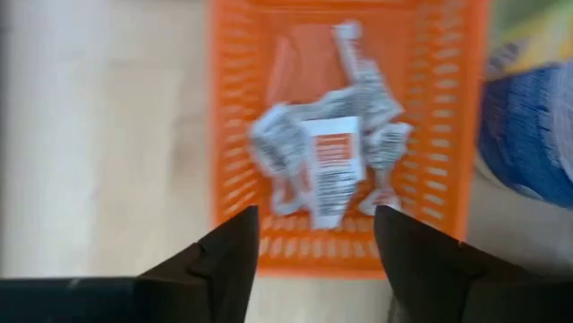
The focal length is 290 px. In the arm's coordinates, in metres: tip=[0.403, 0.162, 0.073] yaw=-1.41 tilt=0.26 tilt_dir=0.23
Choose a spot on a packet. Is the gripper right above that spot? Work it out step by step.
Packet: at (335, 162)
Going straight down, the gripper lands at: (309, 189)
Error right in the image ≈ 0.015 m
Error up in the image ≈ 0.016 m
Image right, in the arm's axes = (cos(yaw), sin(yaw)) = (cos(-1.41), sin(-1.41)) = (0.160, -0.987)
Image up, in the arm's axes = (-sin(yaw), cos(yaw)) = (0.987, 0.160)
Move = error right × image right + error up × image up = 0.015 × (0.160, -0.987) + 0.016 × (0.987, 0.160) = (0.018, -0.012) m
Target = tip + move = (0.403, 0.162) + (0.018, -0.012) = (0.421, 0.150) m
Distance to move = √(0.018² + (-0.012)²) = 0.022 m
Lined up (within 0.02 m)? 0.022 ≥ 0.02, so no
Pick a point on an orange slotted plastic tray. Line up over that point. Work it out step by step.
Orange slotted plastic tray: at (423, 37)
Going straight down, the gripper lands at: (309, 189)
Error right in the image ≈ 0.062 m
Error up in the image ≈ 0.083 m
Image right, in the arm's axes = (cos(yaw), sin(yaw)) = (cos(-1.41), sin(-1.41)) = (0.160, -0.987)
Image up, in the arm's axes = (-sin(yaw), cos(yaw)) = (0.987, 0.160)
Move = error right × image right + error up × image up = 0.062 × (0.160, -0.987) + 0.083 × (0.987, 0.160) = (0.092, -0.048) m
Target = tip + move = (0.403, 0.162) + (0.092, -0.048) = (0.495, 0.114) m
Distance to move = √(0.092² + (-0.048)²) = 0.104 m
Lined up already (within 0.02 m)? 0.104 ≥ 0.02, so no
